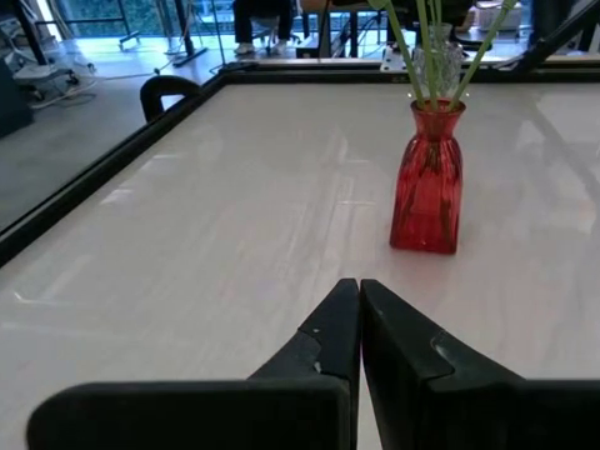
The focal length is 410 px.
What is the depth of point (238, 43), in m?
4.331
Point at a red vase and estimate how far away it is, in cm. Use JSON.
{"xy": [431, 168], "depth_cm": 28.9}
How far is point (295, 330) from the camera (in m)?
0.267
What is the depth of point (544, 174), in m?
0.411
